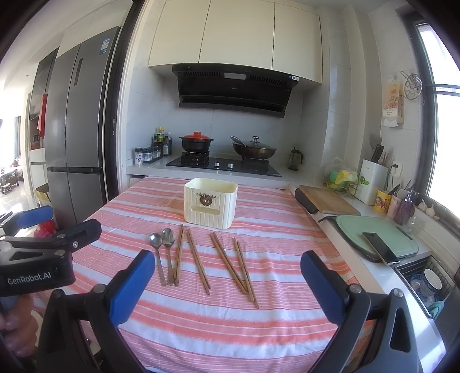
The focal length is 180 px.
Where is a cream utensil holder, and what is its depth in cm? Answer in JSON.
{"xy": [210, 201], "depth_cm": 53.9}
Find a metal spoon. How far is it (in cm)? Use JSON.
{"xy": [155, 238], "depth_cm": 44.5}
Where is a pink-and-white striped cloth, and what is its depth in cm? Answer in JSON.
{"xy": [176, 329], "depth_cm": 23.1}
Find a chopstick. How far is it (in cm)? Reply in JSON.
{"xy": [203, 276], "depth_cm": 36.4}
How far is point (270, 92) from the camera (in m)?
1.17
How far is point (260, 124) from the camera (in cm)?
142.9
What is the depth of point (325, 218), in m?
0.57
